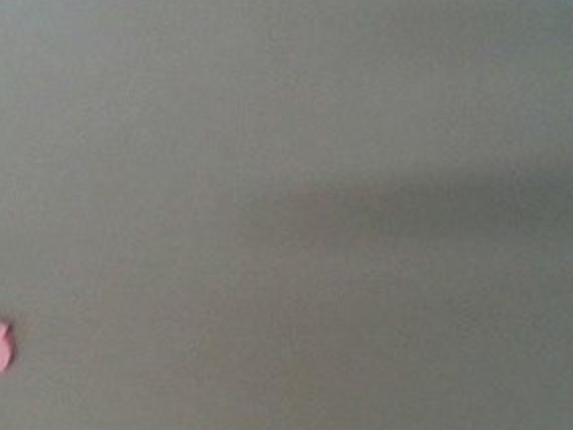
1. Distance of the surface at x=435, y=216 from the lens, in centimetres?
43.4 cm
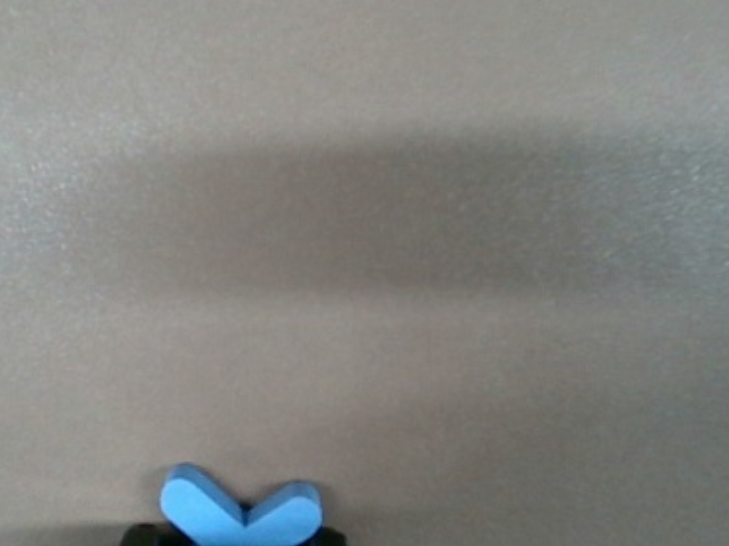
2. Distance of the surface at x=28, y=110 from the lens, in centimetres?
14.3 cm
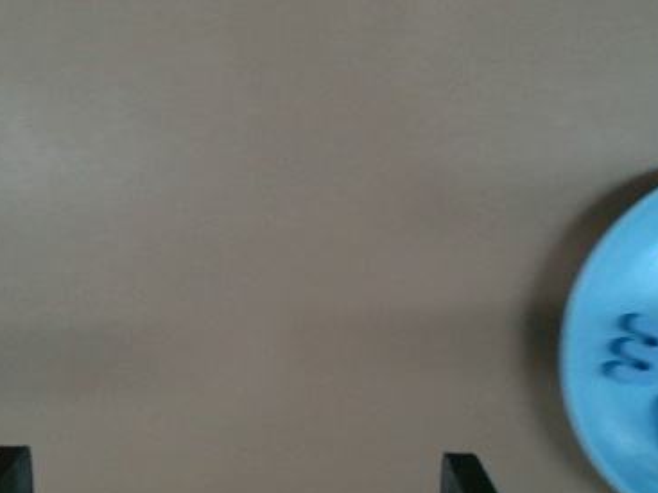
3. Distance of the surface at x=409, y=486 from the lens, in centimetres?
39.7 cm
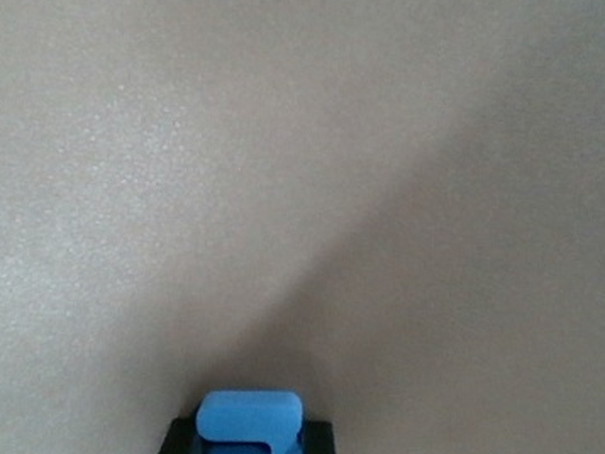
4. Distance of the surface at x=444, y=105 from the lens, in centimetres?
14.1 cm
